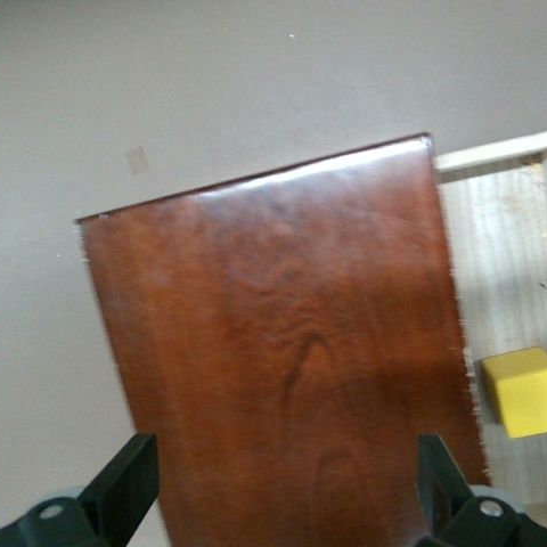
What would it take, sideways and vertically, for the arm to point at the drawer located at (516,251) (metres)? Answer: Right: 0.181 m, then up: 0.067 m.
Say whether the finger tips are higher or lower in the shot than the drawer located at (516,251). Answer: Lower.
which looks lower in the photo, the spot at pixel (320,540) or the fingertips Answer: The spot at pixel (320,540).
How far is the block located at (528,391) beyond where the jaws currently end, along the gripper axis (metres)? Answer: 0.158 m.
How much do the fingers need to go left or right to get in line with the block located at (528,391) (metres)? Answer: Right: 0.167 m.
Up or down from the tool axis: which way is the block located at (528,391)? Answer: Down.
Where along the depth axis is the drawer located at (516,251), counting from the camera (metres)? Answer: 0.375 m.
